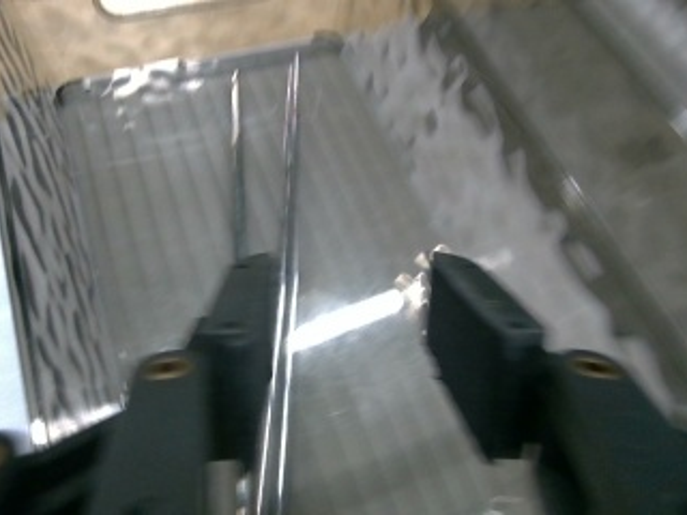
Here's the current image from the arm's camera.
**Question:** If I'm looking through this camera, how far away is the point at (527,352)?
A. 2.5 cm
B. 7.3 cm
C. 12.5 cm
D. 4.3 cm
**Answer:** B

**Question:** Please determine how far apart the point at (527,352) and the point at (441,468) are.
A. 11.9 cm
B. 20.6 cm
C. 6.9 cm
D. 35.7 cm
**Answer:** A

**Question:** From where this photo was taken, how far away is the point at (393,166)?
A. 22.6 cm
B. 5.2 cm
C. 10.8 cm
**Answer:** A

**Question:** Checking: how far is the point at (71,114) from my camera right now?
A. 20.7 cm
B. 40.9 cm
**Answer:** A

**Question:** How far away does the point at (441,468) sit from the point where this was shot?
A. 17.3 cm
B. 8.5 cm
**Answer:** A

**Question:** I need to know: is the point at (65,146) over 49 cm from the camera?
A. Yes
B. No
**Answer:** B

